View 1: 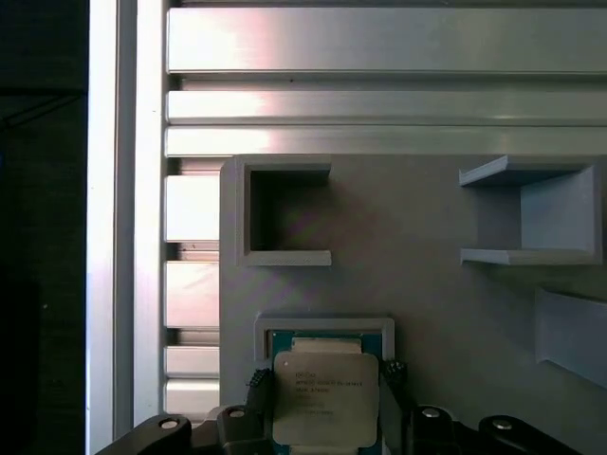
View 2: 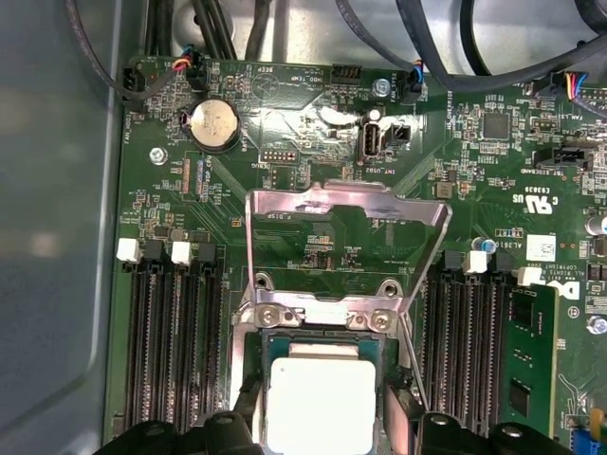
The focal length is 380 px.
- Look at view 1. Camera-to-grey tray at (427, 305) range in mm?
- Looks like 167 millimeters.
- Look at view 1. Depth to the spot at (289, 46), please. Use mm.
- I'd estimate 176 millimeters.
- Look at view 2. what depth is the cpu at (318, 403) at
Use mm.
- Close to 146 millimeters.
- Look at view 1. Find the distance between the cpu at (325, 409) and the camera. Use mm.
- About 152 millimeters.
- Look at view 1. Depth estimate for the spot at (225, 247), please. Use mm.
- It's 169 millimeters away.
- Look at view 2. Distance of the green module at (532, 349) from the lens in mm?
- That's 140 millimeters.
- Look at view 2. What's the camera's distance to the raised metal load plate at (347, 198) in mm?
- Estimated at 158 millimeters.
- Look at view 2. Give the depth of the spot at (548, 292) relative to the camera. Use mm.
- Depth: 134 millimeters.
